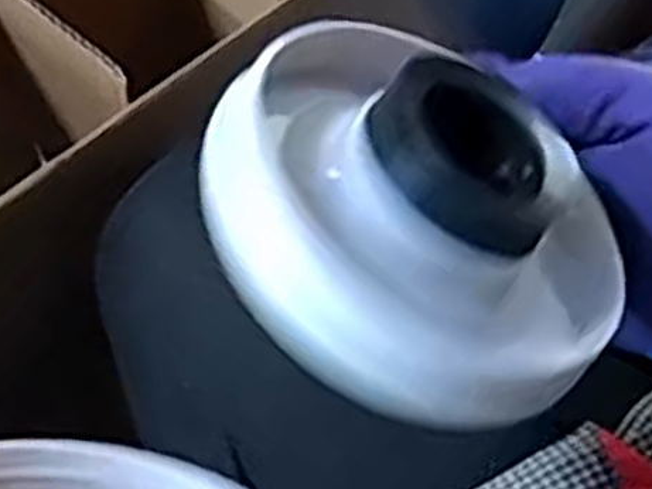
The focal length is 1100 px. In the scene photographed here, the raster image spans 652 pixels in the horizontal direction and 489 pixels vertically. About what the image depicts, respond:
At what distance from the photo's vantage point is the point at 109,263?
19.65 inches

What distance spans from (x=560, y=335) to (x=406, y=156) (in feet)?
0.25

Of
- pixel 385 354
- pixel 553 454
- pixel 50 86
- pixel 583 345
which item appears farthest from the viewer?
pixel 50 86

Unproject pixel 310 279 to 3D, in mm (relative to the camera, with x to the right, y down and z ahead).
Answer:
(-4, 8, 266)

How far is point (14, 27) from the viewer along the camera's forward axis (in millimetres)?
565

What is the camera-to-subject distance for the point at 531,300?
322 mm

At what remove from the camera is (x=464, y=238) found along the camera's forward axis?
284mm

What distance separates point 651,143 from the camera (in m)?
0.34

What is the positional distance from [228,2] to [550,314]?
14.30 inches

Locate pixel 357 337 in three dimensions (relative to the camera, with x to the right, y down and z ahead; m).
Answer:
(0.008, 0.022, 0.266)

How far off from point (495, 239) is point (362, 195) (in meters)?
0.04

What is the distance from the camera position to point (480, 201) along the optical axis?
0.28 m

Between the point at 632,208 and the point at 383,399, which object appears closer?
the point at 383,399

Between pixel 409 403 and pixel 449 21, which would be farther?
pixel 449 21

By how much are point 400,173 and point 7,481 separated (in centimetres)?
12.2

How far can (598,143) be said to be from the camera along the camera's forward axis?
34.7 centimetres

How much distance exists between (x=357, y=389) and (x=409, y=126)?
6.9cm

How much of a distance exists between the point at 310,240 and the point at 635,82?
0.14 metres

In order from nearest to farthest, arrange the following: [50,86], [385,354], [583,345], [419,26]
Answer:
[385,354] < [583,345] < [50,86] < [419,26]

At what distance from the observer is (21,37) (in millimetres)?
566

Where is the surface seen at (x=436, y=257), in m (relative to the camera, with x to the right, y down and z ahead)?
(0.029, 0.003, 0.287)

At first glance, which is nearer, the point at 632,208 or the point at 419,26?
the point at 632,208

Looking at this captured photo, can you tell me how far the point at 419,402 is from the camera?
10.81 inches
